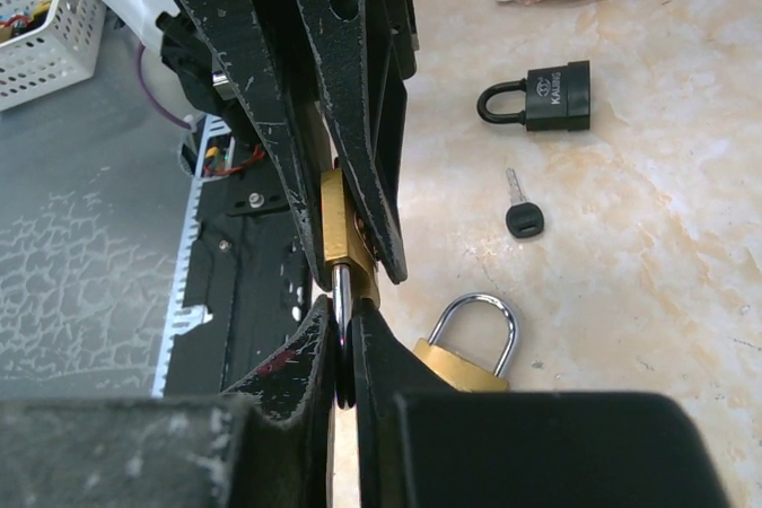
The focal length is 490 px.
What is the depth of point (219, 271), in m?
0.43
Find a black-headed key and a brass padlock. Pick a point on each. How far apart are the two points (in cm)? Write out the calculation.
Black-headed key: pixel (524, 215), depth ≈ 36.3 cm
Brass padlock: pixel (464, 375), depth ≈ 31.6 cm
Gap in the image plane ≈ 11.9 cm
Depth gap = 36.3 - 31.6 = 4.7 cm
Straight-line distance = sqrt(gap in the image plane^2 + depth gap^2) = sqrt(11.9^2 + 4.7^2) = 12.8 cm
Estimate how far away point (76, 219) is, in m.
0.52
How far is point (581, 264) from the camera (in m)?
0.34
